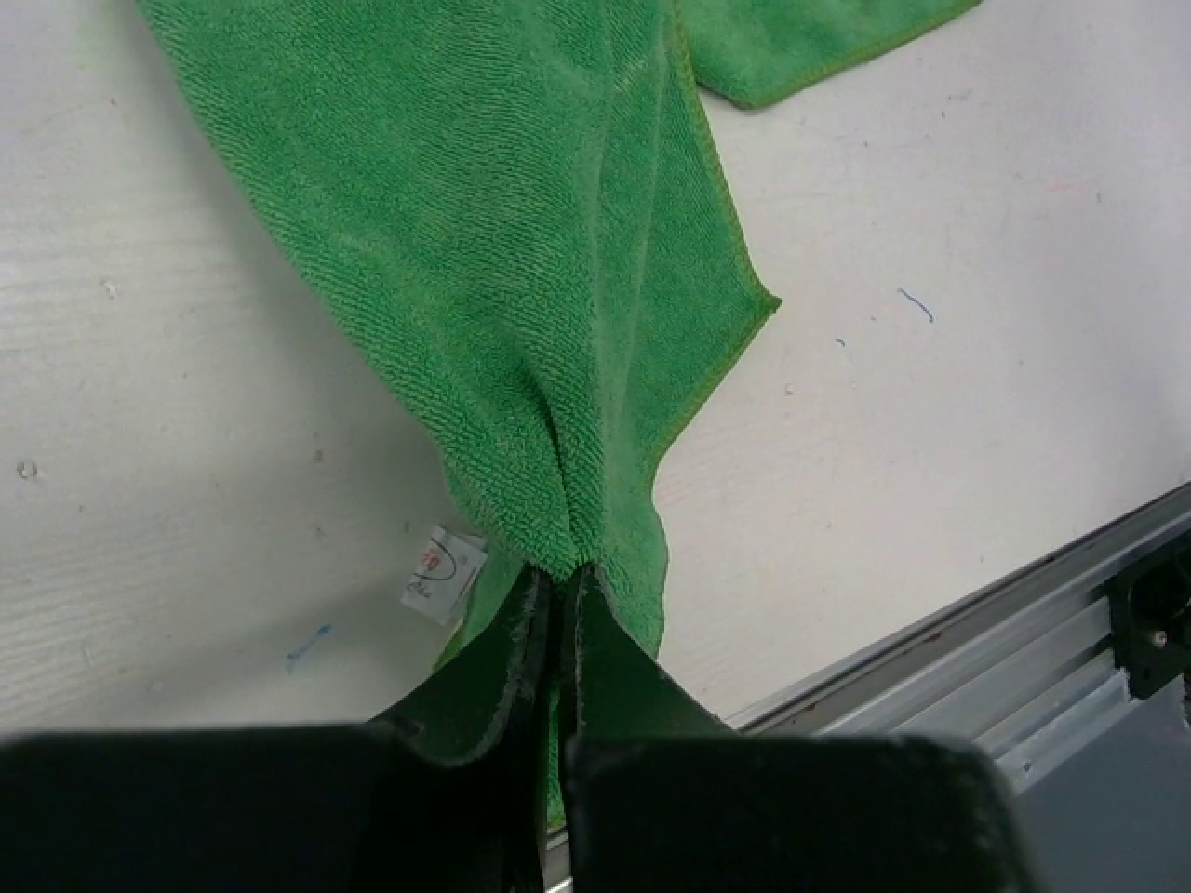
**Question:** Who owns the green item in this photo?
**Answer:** The photo doesn't show who owns it, so I can't tell.

**Question:** Before I go further, how long is the small white label at column 441, row 572? No need to be exact.
**Answer:** 1 inch

**Question:** From the camera, how far is the cloth at column 505, row 244? No need to be exact.
**Answer:** 7 inches

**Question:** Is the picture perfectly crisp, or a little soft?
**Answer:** A little soft

**Question:** the depth at the small white label at column 441, row 572? No need to be exact.
**Answer:** 9 inches

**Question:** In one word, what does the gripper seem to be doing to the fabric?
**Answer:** Grasping

